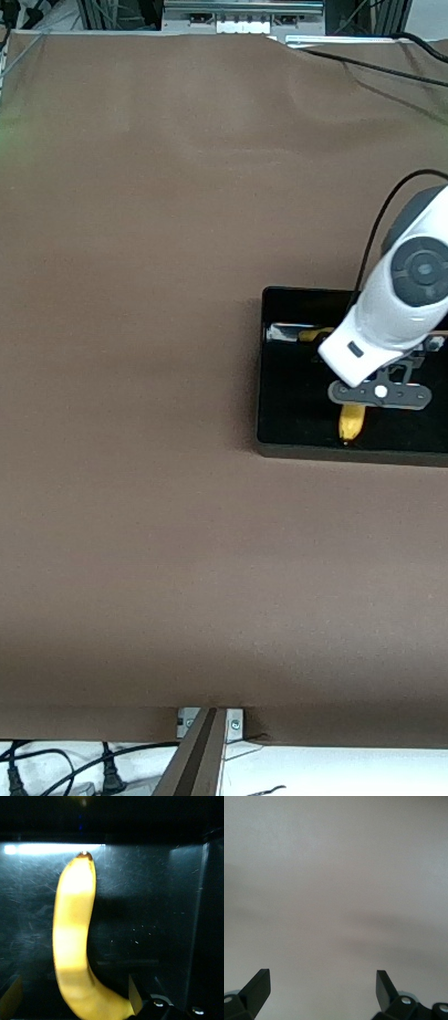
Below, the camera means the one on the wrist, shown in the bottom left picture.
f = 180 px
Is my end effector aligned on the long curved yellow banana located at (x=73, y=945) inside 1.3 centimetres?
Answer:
no
